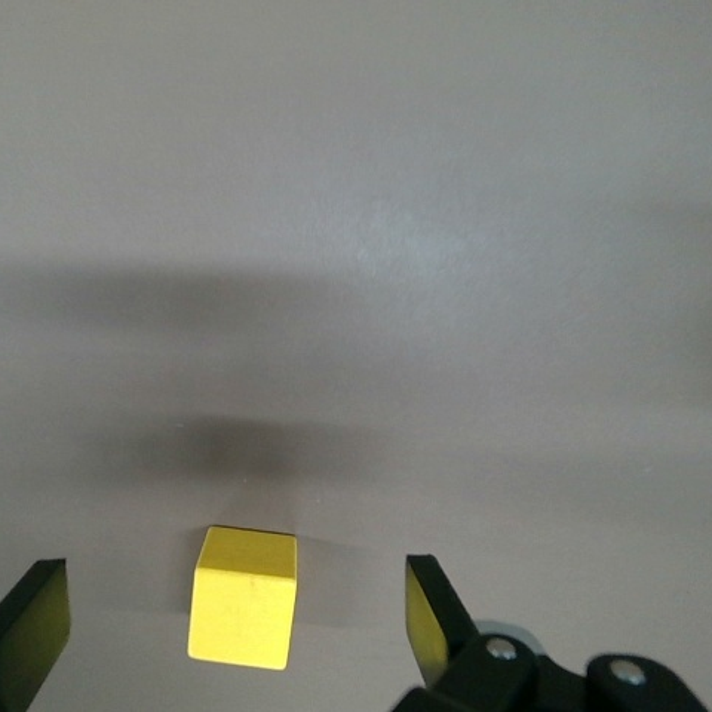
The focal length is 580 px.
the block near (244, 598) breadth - 0.050 m.
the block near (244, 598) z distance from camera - 0.277 m.
